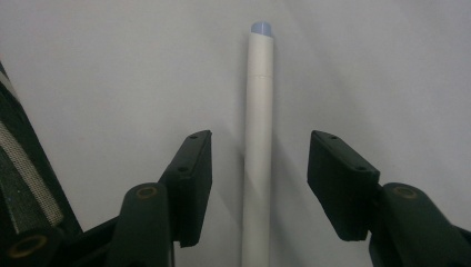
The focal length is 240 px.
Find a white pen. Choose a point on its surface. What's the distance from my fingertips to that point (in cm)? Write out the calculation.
Where the fingertips would meet: pixel (254, 147), depth ≈ 11.2 cm
White pen: pixel (258, 145), depth ≈ 11.4 cm
Ahead = object depth - fingertip depth = 11.4 - 11.2 = 0.2 cm
Right of the fingertips ≈ 0.2 cm
Down from the fingertips ≈ -0.1 cm
Total distance = sqrt(ahead^2 + right^2 + down^2) = sqrt(0.2^2 + 0.2^2 + (-0.1)^2) = 0.3 cm
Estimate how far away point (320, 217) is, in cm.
12.3
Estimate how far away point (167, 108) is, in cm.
12.6
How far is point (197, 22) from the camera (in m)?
0.131
